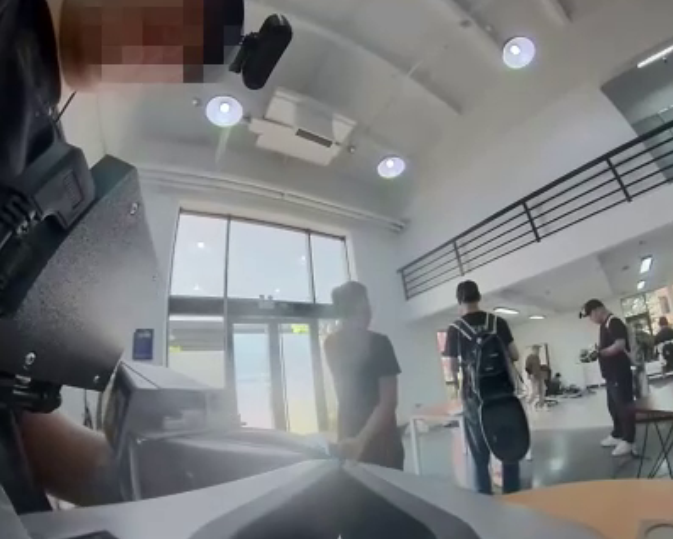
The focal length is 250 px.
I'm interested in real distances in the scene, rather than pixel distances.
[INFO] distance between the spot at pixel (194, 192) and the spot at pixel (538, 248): 7.37 m.
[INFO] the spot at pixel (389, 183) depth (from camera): 7.91 m.
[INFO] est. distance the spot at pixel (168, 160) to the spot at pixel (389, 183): 5.95 m.
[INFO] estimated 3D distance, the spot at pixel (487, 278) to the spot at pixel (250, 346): 5.38 m.
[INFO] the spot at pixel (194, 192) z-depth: 5.54 m.
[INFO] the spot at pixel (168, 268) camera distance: 4.61 m.
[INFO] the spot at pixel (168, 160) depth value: 5.09 m.
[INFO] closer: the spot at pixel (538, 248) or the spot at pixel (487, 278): The spot at pixel (538, 248).
